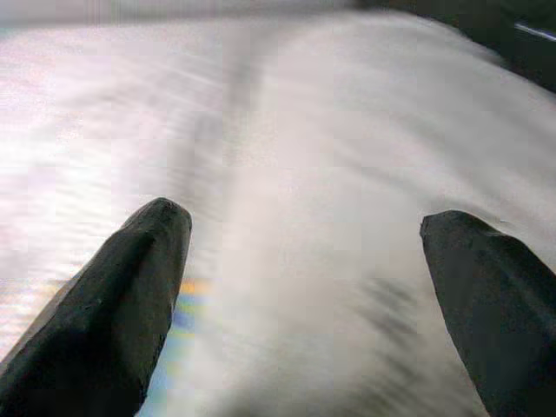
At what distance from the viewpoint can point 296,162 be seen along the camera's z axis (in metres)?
0.313

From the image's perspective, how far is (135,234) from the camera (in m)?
0.075

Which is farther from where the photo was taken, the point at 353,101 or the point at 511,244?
the point at 353,101

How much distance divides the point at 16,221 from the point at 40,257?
88 mm

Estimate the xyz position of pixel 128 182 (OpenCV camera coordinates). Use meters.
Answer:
(-0.225, -0.034, 0.521)

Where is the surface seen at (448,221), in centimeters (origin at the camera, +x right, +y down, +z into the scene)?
(4.5, 0.5, 9.4)

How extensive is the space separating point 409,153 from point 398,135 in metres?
0.025

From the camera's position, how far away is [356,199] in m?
0.255

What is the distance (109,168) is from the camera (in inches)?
21.54

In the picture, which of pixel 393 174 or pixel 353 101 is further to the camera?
pixel 353 101

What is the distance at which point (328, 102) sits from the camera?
364mm

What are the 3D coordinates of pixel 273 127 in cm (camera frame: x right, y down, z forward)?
(-0.7, -8.6, 39.2)

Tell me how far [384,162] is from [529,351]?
0.720ft

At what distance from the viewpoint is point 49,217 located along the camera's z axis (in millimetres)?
455

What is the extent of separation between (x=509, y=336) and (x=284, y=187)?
0.779ft

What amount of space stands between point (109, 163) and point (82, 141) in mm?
101

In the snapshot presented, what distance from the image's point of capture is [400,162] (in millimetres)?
267

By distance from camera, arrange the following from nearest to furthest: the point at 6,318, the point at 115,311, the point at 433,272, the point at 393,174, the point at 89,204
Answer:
the point at 115,311
the point at 433,272
the point at 393,174
the point at 6,318
the point at 89,204

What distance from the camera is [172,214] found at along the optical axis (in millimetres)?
93

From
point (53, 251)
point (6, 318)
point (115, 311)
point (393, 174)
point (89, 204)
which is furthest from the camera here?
point (89, 204)

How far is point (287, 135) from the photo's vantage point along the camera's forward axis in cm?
35.3

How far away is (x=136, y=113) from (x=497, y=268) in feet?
2.399

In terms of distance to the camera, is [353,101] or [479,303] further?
[353,101]
